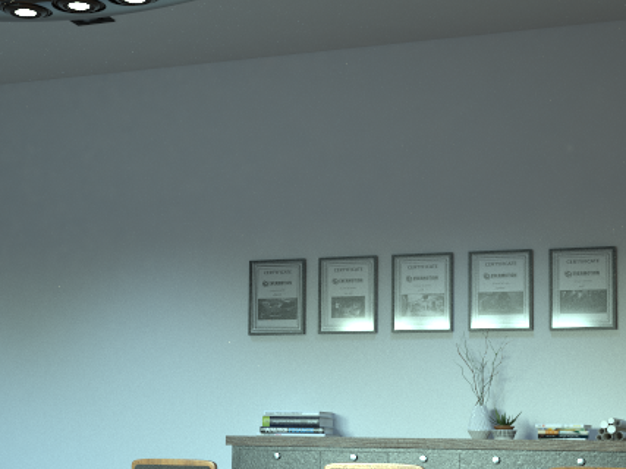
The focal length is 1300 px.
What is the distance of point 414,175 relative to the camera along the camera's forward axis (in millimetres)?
8156

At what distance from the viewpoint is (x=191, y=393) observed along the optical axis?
8.42m

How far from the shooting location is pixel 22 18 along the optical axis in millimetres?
4149

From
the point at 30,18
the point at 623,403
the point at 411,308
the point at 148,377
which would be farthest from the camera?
the point at 148,377

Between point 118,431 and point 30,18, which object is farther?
point 118,431

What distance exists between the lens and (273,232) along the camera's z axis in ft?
27.6

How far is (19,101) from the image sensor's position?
9207 mm

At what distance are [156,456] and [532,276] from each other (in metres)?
2.71

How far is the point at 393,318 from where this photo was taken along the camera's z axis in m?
8.02

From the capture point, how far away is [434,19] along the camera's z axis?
25.9 ft

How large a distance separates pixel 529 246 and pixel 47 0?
445 centimetres

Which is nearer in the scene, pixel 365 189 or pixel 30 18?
pixel 30 18

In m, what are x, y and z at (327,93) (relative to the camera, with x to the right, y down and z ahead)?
(0.09, -0.90, 8.44)

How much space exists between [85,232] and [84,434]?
54.4 inches

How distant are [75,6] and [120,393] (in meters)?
4.90

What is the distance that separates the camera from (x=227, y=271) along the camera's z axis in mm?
8470

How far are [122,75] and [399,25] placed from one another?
6.80 ft

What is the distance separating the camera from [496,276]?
7865 millimetres

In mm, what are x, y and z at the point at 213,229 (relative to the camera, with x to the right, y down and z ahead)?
(-657, -32, 8553)

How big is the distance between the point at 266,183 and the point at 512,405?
2.14 m

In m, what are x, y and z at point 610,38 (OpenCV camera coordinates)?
(1.75, -1.15, 7.89)

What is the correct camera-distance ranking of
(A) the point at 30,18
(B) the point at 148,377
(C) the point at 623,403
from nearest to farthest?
1. (A) the point at 30,18
2. (C) the point at 623,403
3. (B) the point at 148,377
